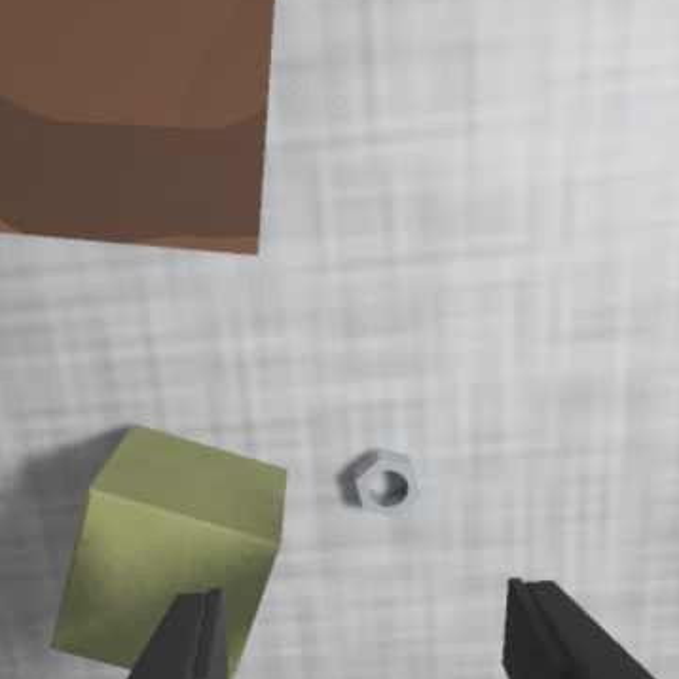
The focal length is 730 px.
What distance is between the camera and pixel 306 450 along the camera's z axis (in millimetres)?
203

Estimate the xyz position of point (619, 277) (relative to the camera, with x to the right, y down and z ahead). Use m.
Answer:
(0.072, -0.015, 0.195)

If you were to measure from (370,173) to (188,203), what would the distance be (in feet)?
0.15

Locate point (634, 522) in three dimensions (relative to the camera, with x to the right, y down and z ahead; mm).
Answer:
(85, 53, 211)

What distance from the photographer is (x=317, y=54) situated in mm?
180

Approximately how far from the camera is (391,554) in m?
0.21

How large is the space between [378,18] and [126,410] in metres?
0.12

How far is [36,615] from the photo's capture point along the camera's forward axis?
21.3 centimetres

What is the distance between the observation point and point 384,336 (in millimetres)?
196

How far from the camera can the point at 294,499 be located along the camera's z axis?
0.677 feet

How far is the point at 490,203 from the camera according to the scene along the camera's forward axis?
19.0 centimetres

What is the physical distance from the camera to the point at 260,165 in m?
0.18

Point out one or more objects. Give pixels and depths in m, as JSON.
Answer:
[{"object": "cube", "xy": [169, 545], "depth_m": 0.160}, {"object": "nut", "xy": [387, 499], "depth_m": 0.203}]
